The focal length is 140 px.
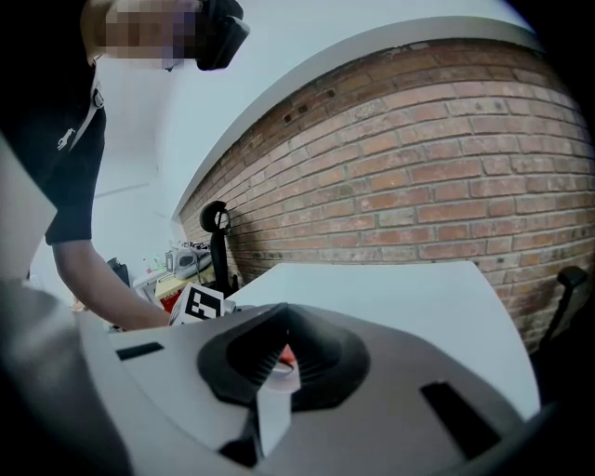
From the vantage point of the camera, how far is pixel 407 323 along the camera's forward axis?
0.677 feet

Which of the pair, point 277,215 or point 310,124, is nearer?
point 310,124

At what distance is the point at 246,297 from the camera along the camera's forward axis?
473 mm

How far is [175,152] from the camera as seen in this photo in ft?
2.903

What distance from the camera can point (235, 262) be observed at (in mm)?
1012

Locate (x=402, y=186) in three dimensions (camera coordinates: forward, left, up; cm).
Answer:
(33.3, -29.9, 14.5)

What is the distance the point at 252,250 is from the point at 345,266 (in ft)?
1.820

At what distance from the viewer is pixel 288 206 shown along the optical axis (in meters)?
0.581

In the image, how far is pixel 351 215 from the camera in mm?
447

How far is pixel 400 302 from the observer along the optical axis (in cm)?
26.1

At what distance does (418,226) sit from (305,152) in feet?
1.456

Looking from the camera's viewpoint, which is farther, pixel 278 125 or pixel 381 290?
pixel 278 125

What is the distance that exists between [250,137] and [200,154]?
12.92 inches

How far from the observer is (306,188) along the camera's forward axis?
508mm

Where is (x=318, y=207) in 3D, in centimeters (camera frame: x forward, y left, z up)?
(50.6, -8.0, 10.9)

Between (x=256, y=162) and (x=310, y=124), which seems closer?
(x=310, y=124)

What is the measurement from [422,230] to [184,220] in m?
2.281
